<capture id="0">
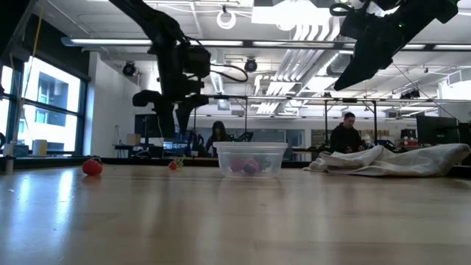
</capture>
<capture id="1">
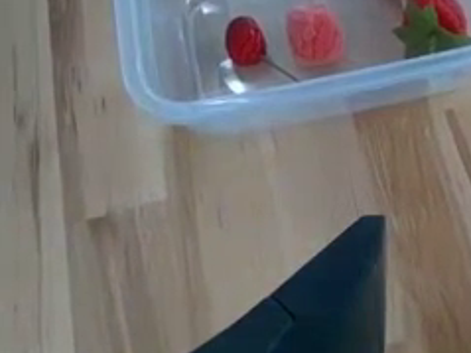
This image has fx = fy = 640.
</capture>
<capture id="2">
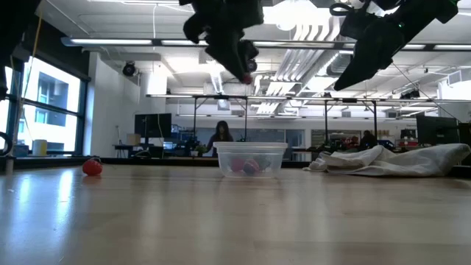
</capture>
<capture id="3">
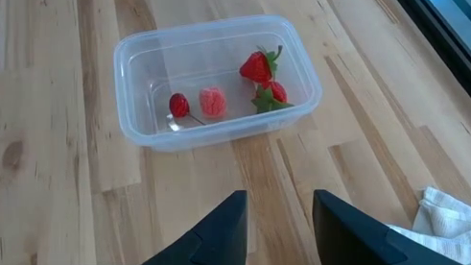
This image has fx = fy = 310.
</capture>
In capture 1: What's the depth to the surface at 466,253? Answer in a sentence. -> The estimated depth of the surface at 466,253 from the camera is 265 mm.
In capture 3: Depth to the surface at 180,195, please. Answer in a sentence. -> The photo places the surface at 180,195 at a depth of 276 mm.
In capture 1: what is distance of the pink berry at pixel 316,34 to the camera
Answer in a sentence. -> The estimated depth of the pink berry at pixel 316,34 from the camera is 306 mm.
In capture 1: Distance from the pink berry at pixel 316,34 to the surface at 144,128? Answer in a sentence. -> As the crow flies, the surface at 144,128 to the pink berry at pixel 316,34 is 91 mm.
